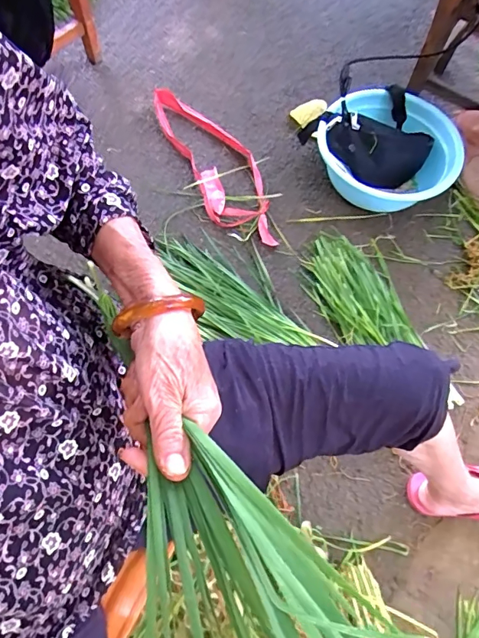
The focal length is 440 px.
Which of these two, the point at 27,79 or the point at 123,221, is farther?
the point at 123,221

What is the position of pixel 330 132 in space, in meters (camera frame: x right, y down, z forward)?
(0.206, -0.424, 1.004)

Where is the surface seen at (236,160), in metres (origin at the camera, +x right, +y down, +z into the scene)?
(-0.009, -0.393, 1.092)

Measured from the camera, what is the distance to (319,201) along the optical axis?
41.23 inches

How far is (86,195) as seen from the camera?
33.9 cm

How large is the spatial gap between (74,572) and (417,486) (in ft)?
2.115

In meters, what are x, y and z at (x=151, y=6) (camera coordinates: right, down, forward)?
(-0.289, -1.030, 1.454)

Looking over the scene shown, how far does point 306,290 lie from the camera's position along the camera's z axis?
0.945 metres

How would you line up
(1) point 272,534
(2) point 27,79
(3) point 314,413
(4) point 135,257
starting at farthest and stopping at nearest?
(3) point 314,413 > (4) point 135,257 > (2) point 27,79 > (1) point 272,534

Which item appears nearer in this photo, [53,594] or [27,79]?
[27,79]

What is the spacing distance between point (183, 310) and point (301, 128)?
3.178ft

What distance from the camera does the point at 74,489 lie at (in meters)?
0.293

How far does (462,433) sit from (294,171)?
2.266 ft

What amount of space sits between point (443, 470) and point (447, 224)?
614mm

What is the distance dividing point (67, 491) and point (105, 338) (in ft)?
0.449

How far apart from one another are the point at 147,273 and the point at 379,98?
3.078ft

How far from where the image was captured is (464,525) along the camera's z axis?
2.555 ft

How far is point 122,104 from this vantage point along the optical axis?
1.214 meters

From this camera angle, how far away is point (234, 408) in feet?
1.388

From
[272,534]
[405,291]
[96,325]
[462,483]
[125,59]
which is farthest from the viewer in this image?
[125,59]

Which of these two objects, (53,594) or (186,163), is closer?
(53,594)

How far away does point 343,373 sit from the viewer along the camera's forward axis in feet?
1.496

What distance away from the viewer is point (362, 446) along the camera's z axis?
1.647 feet
